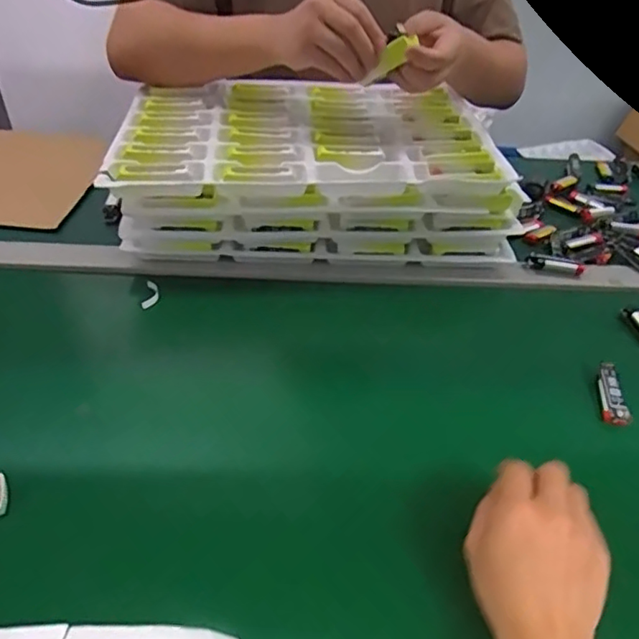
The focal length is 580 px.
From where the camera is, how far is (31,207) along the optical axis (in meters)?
1.066

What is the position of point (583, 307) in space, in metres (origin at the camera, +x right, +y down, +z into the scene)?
(0.305, -0.014, 0.667)

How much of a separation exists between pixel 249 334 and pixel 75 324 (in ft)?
0.704

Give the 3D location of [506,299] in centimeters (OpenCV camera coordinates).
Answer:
(22.5, -2.4, 69.4)

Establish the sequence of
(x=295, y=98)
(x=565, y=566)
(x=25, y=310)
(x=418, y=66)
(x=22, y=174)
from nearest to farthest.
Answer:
(x=565, y=566)
(x=418, y=66)
(x=25, y=310)
(x=295, y=98)
(x=22, y=174)

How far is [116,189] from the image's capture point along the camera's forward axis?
60.2cm

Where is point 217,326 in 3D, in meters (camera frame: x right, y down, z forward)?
(-0.130, 0.009, 0.739)

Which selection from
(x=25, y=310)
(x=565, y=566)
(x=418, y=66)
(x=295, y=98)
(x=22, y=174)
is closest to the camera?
(x=565, y=566)

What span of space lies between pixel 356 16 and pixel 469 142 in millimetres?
201

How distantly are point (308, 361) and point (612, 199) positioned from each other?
0.488 meters

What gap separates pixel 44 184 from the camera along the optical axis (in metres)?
1.053

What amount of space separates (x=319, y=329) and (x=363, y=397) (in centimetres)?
10.6

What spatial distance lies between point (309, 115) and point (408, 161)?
165 mm

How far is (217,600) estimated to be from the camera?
2.493 feet

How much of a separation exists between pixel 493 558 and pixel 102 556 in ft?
1.973

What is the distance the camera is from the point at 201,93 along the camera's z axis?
0.778 meters

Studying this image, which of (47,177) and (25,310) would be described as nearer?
(25,310)

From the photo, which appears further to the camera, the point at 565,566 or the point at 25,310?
the point at 25,310

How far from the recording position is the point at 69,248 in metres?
0.683

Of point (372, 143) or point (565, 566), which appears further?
point (372, 143)

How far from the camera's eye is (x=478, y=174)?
2.099 ft

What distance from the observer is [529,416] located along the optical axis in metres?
0.702

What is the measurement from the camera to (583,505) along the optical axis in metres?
0.399
